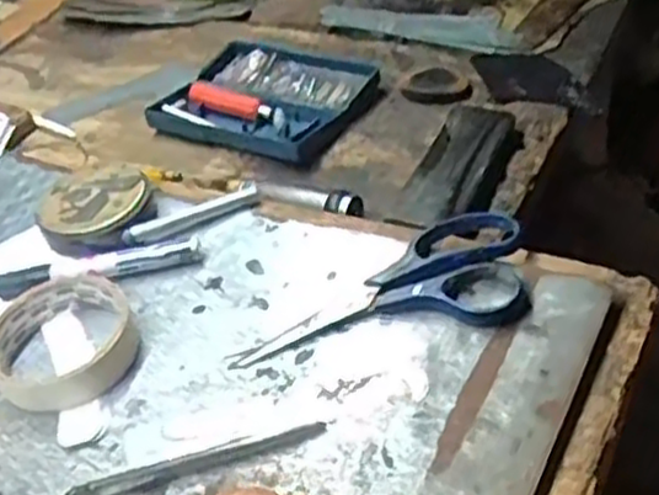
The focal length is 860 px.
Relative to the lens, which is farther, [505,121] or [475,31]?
[475,31]

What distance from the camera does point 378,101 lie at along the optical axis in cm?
71.4

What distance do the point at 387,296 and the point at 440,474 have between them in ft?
0.382

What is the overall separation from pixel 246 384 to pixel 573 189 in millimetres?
534

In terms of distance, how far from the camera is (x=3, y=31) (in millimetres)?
895

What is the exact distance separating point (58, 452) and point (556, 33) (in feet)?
1.883

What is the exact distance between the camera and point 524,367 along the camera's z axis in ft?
1.435

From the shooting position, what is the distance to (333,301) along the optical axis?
501mm

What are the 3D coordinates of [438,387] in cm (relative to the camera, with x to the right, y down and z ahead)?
(5.6, 7.2, 44.4)

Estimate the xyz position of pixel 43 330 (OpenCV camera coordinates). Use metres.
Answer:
(-0.174, 0.051, 0.533)

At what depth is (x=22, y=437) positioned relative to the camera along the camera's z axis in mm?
474

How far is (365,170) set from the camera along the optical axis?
0.648 m

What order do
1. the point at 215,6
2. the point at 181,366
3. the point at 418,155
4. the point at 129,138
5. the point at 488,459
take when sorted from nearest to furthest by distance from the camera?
1. the point at 488,459
2. the point at 181,366
3. the point at 418,155
4. the point at 129,138
5. the point at 215,6

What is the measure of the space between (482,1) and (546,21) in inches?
3.02

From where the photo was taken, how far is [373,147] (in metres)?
0.668

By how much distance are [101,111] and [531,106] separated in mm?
371

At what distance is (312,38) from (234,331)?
401 millimetres

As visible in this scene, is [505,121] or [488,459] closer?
[488,459]

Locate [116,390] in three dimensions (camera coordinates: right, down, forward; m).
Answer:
(-0.120, 0.081, 0.491)

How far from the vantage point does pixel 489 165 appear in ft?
2.009

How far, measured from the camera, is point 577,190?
895 millimetres

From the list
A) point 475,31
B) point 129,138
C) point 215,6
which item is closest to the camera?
point 129,138
